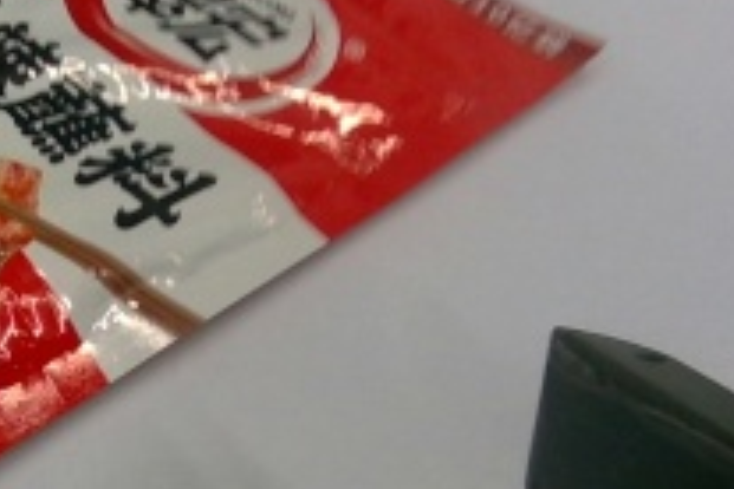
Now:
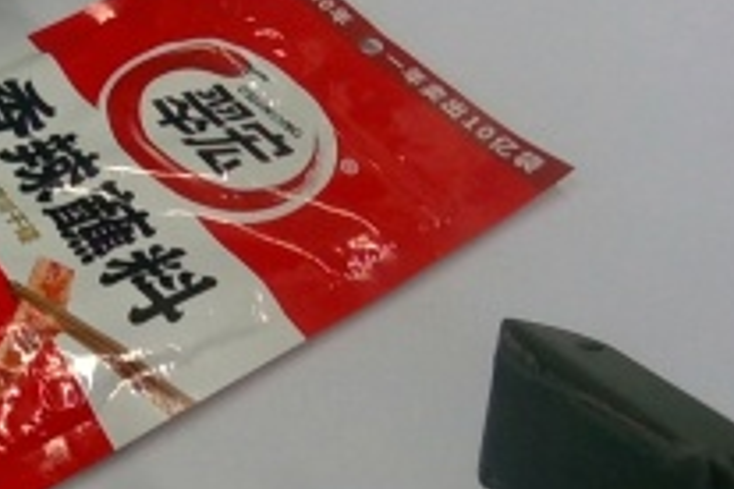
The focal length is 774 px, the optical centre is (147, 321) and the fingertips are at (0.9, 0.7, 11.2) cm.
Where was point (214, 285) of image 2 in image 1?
[213, 183]
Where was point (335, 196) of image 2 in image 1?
[340, 83]
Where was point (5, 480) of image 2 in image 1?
out of view
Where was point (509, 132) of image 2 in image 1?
[527, 9]
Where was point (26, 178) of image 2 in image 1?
out of view
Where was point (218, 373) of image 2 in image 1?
[228, 285]
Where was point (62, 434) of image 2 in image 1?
[41, 366]
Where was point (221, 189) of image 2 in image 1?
[208, 78]
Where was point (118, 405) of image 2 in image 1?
[108, 332]
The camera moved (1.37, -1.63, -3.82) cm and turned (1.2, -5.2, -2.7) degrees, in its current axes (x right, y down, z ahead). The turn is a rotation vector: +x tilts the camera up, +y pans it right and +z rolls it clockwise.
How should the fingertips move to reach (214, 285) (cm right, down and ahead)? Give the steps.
Same point in image 1: (213, 183)
Lens distortion: small
With the camera's turn undone = (213, 183) rotated by (-1.2, 5.2, 2.7) degrees = (290, 203)
Parallax in y = 203 - 285 = -82 px
Pixels from centre = 203 - 321 = -118 px
Depth = (focal length * move down - pixels from centre * move ahead) / parallax = (774 * (-1.63) - (-118) * (-3.82)) / (-82) = (-1261.62 - 450.76) / (-82) = -1712.38 / (-82) = 20.9 cm
Right of the camera = (x - centre x) * depth / focal length = (214 - 147) * 20.9 / 774 = 1.8 cm
Down from the camera = (y - centre y) * depth / focal length = (285 - 321) * 20.9 / 774 = -1.0 cm
Offset = (right, down, depth) - fingertips = (1.8, -1.0, 20.9) - (0.9, 0.7, 11.2) = (0.9, -1.7, 9.7) cm
Between the fingers? no
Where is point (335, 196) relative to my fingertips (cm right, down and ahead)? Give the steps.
Same point in image 1: (340, 83)
Lens distortion: small
With the camera's turn undone = (340, 83) rotated by (-1.2, 5.2, 2.7) degrees = (426, 105)
Parallax in x = 426 - 335 = 91 px
Pixels from centre = 426 - 147 = 279 px
Depth = (focal length * move right - pixels from centre * move ahead) / parallax = (774 * 1.37 - 279 * (-3.82)) / 91 = (1060.38 - (-1065.78)) / 91 = 2126.16 / 91 = 23.4 cm
Right of the camera = (x - centre x) * depth / focal length = (335 - 147) * 23.4 / 774 = 5.7 cm
Down from the camera = (y - centre y) * depth / focal length = (196 - 321) * 23.4 / 774 = -3.8 cm
Offset = (right, down, depth) - fingertips = (5.7, -3.8, 23.4) - (0.9, 0.7, 11.2) = (4.8, -4.5, 12.2) cm
Between the fingers? no
